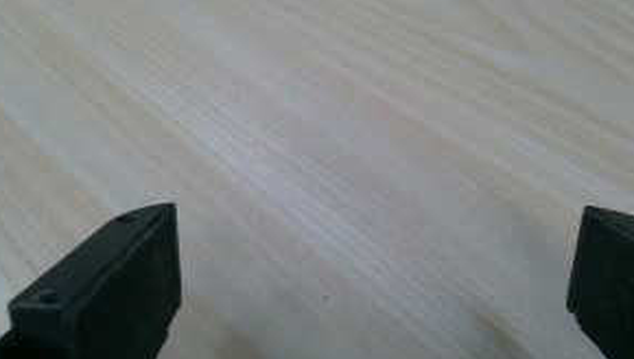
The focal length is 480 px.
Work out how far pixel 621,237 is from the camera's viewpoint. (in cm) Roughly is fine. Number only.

8

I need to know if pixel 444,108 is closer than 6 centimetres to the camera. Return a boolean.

False

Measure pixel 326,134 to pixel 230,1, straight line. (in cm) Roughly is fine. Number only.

7

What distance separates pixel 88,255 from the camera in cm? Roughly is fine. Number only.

7

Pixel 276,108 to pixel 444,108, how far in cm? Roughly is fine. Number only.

5

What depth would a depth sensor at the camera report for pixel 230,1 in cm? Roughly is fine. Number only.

17

